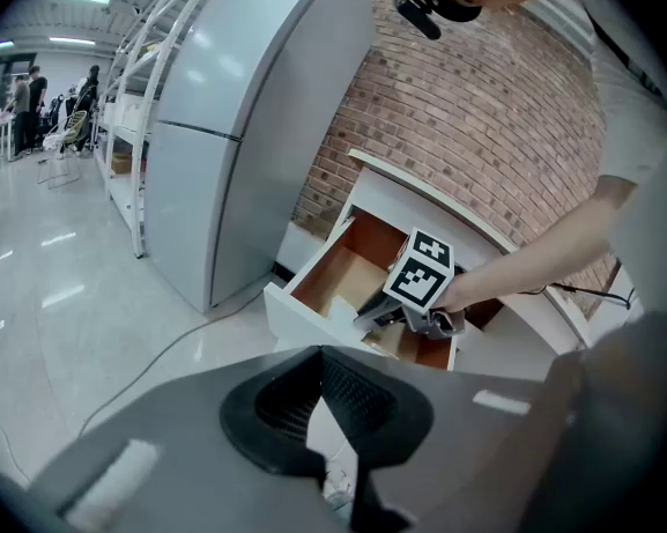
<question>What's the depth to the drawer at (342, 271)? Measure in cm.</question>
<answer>The drawer at (342, 271) sits about 42 cm away.</answer>
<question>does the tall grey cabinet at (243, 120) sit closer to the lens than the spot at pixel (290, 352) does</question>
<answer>no</answer>
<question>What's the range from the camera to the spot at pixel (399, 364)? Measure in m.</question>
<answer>Looks like 0.08 m.</answer>
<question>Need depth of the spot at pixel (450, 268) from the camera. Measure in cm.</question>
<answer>I'd estimate 19 cm.</answer>
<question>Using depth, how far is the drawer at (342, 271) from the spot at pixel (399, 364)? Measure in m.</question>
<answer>About 0.34 m, straight-line.</answer>
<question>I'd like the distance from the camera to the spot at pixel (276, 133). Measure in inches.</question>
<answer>The spot at pixel (276, 133) sits about 18 in away.</answer>
